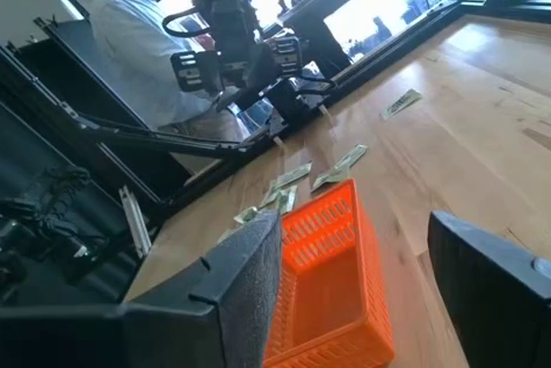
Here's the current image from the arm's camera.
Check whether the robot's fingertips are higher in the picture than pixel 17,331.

yes

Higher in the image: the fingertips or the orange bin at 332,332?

the fingertips

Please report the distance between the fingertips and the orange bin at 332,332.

0.129 m

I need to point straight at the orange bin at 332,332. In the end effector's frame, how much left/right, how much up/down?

left: 0.005 m and down: 0.109 m

